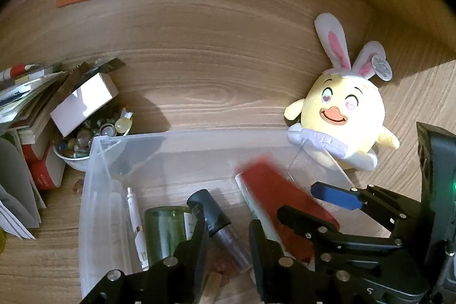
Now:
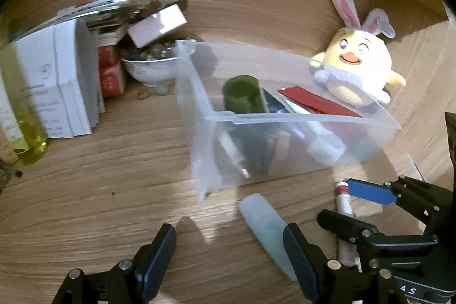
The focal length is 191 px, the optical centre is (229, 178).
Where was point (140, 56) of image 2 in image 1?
[68, 146]
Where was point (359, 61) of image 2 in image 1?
[345, 119]
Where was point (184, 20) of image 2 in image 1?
[111, 95]
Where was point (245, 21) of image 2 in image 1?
[202, 72]
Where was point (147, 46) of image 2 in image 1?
[74, 131]
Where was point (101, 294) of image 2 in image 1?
on the gripper
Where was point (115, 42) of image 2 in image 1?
[34, 139]
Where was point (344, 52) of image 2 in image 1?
[327, 106]
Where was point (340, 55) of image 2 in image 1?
[321, 110]
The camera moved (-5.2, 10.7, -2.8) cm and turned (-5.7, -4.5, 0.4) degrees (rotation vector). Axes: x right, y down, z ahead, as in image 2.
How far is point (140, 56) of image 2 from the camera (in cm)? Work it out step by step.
Match in image 1: (68, 146)
Lens distortion: too large to triangulate
Estimated depth ~ 18.7 cm
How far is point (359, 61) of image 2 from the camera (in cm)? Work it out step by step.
Match in image 1: (345, 119)
Lens distortion: too large to triangulate
Estimated depth ~ 24.5 cm
